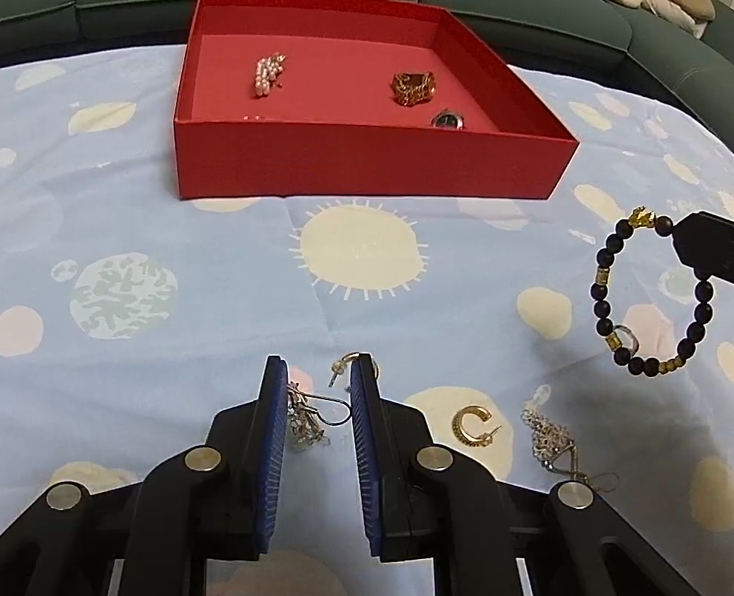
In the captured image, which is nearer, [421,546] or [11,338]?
[421,546]

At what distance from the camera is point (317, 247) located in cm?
22.6

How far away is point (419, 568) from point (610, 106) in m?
0.513

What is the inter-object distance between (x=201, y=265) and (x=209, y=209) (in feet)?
0.127

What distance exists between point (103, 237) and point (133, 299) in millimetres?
44

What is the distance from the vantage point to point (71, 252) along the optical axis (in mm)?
191

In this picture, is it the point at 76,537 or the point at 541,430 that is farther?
the point at 541,430

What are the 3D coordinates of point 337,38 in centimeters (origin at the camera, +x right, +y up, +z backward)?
(-2.4, 24.9, -39.0)

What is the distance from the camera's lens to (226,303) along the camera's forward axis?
19.5 centimetres

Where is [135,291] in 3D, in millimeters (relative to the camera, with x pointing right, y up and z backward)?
(-104, 1, -188)

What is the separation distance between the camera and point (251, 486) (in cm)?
7.2

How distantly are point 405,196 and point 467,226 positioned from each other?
0.131ft

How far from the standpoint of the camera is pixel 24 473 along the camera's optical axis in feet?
0.419

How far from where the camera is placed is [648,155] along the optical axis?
0.392 m

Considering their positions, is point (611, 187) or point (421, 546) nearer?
point (421, 546)

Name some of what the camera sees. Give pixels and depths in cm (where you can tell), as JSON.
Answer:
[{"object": "gold watch", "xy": [413, 88], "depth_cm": 33.1}, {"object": "red tray", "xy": [365, 166], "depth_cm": 23.7}, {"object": "gold C-shaped earring", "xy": [473, 424], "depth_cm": 18.5}, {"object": "silver-gold dangling earring", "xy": [304, 421]}]

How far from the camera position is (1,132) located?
0.232 meters

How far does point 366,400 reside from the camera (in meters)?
0.101
